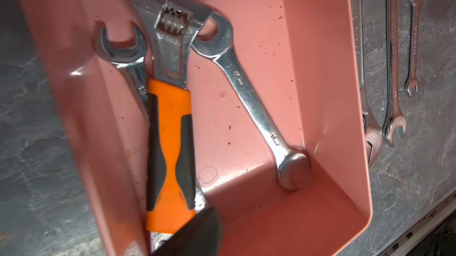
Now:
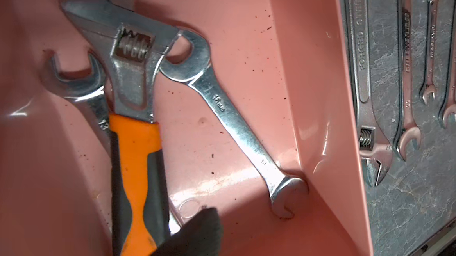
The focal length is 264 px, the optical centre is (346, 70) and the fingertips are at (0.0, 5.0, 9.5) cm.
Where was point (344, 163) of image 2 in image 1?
[349, 140]
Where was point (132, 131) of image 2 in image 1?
[169, 95]
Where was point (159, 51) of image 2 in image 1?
[194, 27]
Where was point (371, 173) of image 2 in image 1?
[364, 155]
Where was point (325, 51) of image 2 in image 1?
[332, 42]
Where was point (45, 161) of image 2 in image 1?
[97, 116]
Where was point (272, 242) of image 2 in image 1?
[279, 211]
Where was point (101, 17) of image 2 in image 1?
out of view
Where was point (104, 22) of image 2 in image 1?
out of view
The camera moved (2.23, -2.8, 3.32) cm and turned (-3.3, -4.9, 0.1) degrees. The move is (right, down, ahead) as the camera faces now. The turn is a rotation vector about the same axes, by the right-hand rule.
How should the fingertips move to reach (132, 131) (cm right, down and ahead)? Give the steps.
Match in image 1: (169, 95)
Lens distortion: small
Corrected for the turn = (169, 95) rotated by (3.3, 4.9, -0.1) degrees = (201, 79)
Shift in x = 201 − 132 = 69 px
Pixels from centre = 201 − 346 = -145 px
Depth = (focal length × move right − pixels from centre × move ahead) / shift = (264 × 2.23 − (-145) × 3.32) / 69 = (588.72 − (-481.4)) / 69 = 1070.12 / 69 = 15.5 cm
Right of the camera ≈ -12.7 cm
Down from the camera ≈ 3.4 cm
Offset = (right, down, depth) − fingertips = (-12.7, 3.4, 15.5) − (0.0, 5.0, 9.5) = (-12.7, -1.6, 6.0) cm
Between the fingers? no
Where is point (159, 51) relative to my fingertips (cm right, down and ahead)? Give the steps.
Match in image 1: (194, 27)
Lens distortion: small
Corrected for the turn = (194, 27) rotated by (3.3, 4.9, -0.1) degrees = (221, 14)
Shift in x = 221 − 159 = 62 px
Pixels from centre = 221 − 346 = -125 px
Depth = (focal length × move right − pixels from centre × move ahead) / shift = (264 × 2.23 − (-125) × 3.32) / 62 = (588.72 − (-415)) / 62 = 1003.72 / 62 = 16.2 cm
Right of the camera = (x − centre x) × depth / focal length = (159 − 346) × 16.2 / 264 = -11.5 cm
Down from the camera = (y − centre y) × depth / focal length = (51 − 70) × 16.2 / 264 = -1.2 cm
Offset = (right, down, depth) − fingertips = (-11.5, -1.2, 16.2) − (0.0, 5.0, 9.5) = (-11.5, -6.2, 6.7) cm
Between the fingers? no
